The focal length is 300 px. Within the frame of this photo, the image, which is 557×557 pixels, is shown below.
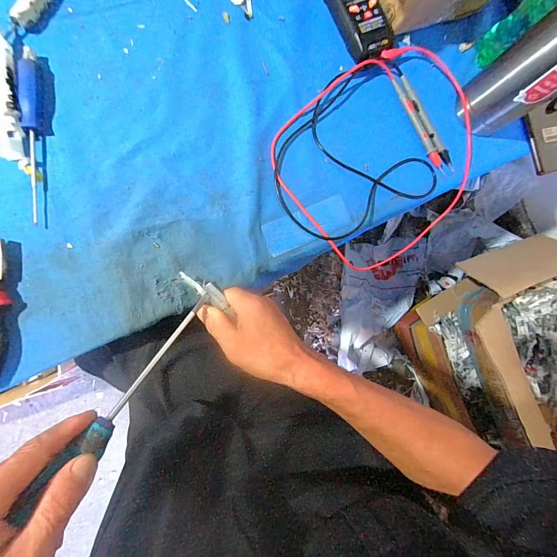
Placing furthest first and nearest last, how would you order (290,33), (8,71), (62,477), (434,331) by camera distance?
1. (434,331)
2. (290,33)
3. (8,71)
4. (62,477)

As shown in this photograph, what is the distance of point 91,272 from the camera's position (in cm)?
33.1

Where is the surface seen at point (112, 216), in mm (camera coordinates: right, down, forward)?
(-190, -70, 339)

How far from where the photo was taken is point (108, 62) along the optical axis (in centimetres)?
34.6

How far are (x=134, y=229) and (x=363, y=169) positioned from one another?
11.62 inches

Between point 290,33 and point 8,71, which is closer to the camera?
point 8,71

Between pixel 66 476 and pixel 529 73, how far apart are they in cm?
58.3

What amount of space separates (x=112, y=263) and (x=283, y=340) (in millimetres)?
210

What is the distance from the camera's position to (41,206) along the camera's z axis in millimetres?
325

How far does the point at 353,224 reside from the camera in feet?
1.27

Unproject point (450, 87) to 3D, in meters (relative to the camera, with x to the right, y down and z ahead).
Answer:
(0.236, -0.263, 0.419)

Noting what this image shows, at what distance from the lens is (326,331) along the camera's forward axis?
100.9 cm

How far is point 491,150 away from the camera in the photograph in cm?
70.4

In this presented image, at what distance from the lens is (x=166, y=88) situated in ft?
1.17

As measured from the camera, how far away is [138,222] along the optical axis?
342 mm

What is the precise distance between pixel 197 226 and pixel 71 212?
0.14 meters

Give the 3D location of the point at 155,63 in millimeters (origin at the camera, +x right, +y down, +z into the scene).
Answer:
(-148, -257, 355)

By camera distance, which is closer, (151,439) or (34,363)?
(34,363)

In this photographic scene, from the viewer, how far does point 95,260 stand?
0.33 meters

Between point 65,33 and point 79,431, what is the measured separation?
42.5 centimetres

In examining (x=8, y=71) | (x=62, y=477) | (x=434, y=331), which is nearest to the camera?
(x=62, y=477)

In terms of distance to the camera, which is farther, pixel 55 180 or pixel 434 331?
pixel 434 331

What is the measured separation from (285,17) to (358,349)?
848 millimetres
